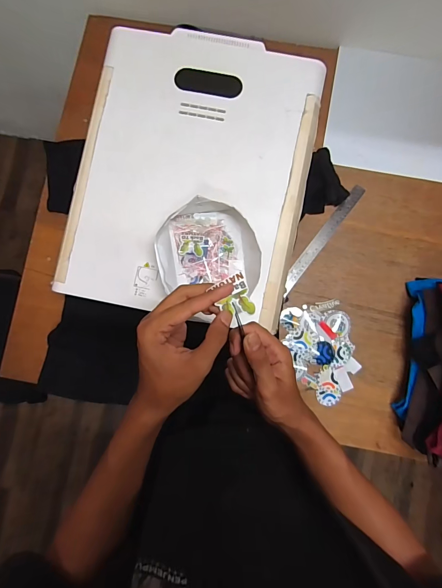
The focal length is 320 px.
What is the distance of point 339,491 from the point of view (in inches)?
14.44

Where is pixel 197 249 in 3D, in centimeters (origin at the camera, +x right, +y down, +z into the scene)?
(-3.9, -7.5, 53.2)

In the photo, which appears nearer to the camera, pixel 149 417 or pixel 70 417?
pixel 149 417

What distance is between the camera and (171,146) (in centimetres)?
57.2

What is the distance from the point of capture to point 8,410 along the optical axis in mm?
1478

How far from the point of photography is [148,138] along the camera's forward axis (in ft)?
1.876

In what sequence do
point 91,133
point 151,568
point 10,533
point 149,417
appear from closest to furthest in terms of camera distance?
point 151,568
point 149,417
point 91,133
point 10,533

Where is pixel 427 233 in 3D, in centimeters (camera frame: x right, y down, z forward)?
(45.8, -13.6, 70.7)

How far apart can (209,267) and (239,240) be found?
0.071 m

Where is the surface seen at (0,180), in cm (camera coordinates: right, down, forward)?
(-113.4, -58.4, 161.3)

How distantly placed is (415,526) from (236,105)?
1831 millimetres

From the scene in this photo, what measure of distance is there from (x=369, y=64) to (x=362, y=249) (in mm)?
552

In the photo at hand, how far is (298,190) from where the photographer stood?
55.9 centimetres

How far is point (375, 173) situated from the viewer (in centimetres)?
72.6

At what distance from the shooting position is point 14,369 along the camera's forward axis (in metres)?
0.696

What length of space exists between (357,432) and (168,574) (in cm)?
56.3

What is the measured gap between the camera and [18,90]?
1.474m

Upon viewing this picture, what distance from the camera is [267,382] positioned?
0.334 meters

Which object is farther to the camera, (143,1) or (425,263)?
(143,1)

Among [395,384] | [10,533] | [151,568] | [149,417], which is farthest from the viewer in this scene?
[10,533]

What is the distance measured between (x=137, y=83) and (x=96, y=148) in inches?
5.54

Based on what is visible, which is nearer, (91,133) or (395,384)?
(91,133)

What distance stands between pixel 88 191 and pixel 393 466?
1649 millimetres
